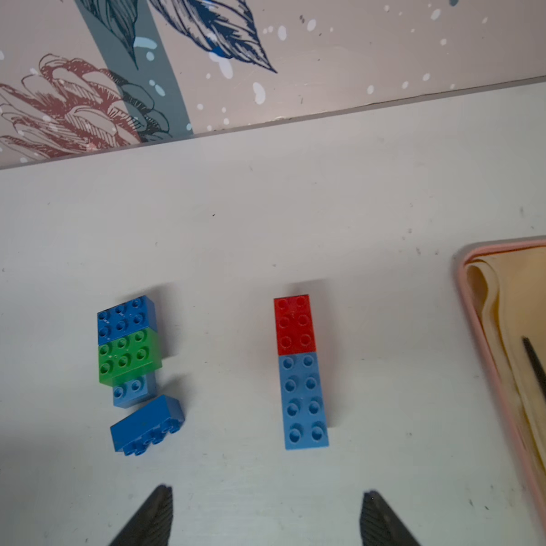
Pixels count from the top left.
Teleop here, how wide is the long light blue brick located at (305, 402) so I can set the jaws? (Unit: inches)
1.2
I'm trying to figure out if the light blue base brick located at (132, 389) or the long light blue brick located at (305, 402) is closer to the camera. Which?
long light blue brick
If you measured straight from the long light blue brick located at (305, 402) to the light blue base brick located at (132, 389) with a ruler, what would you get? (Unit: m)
0.152
